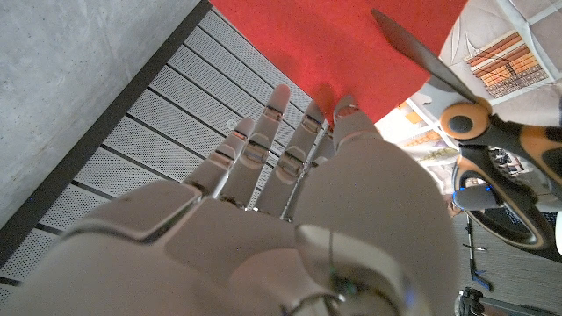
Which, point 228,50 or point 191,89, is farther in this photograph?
point 228,50

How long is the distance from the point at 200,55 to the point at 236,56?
27.5 cm

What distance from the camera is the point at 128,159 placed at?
1.104 metres

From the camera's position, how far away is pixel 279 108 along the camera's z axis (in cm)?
14.0

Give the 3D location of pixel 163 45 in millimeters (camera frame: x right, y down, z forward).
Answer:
(-795, -729, 1287)

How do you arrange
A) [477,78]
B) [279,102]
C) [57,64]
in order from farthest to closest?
[57,64] > [477,78] > [279,102]

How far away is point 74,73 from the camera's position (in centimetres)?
75.5

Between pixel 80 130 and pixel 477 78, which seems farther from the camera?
pixel 80 130

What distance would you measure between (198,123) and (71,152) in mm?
633

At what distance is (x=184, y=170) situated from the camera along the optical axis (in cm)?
123.3

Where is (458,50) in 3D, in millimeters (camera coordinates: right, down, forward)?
(498, -302, 557)

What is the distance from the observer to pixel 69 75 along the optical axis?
74.1 cm

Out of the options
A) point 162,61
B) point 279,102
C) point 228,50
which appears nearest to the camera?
point 279,102

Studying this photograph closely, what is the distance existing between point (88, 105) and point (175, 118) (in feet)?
1.313

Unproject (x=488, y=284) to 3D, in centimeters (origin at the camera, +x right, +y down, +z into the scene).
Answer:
(145.6, 79.1, 139.3)

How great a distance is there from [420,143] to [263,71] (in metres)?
1.285

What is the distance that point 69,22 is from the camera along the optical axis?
62.9cm

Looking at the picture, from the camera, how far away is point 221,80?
145.7 cm

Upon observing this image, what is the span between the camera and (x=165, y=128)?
1218 mm

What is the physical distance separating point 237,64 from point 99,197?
119.4cm

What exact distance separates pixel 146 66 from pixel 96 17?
542mm

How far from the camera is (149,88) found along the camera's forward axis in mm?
1211

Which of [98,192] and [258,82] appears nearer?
[98,192]
